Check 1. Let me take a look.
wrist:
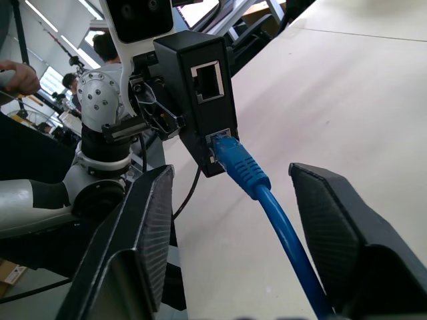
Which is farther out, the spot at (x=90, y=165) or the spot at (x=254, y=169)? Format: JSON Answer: {"answer": "spot at (x=90, y=165)"}
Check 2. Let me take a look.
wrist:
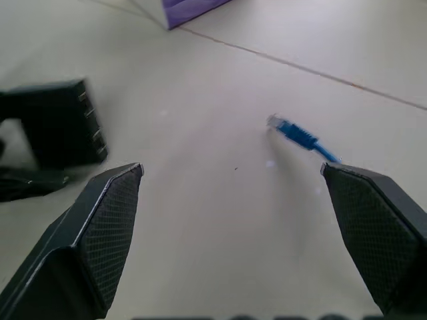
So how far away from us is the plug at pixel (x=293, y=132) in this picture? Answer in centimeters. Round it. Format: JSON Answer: {"answer_cm": 17}
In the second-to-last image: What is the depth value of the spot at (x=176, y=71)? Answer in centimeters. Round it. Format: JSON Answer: {"answer_cm": 13}
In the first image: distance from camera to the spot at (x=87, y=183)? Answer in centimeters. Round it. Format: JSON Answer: {"answer_cm": 31}
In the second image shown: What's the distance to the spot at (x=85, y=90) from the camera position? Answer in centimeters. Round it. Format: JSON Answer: {"answer_cm": 17}
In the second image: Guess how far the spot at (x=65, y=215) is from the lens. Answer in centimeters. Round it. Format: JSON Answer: {"answer_cm": 6}
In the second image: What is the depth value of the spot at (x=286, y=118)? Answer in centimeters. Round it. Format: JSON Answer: {"answer_cm": 20}
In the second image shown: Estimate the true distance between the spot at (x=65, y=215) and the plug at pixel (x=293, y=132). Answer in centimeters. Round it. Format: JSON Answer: {"answer_cm": 14}
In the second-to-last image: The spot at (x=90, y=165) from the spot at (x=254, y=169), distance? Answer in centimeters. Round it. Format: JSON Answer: {"answer_cm": 25}
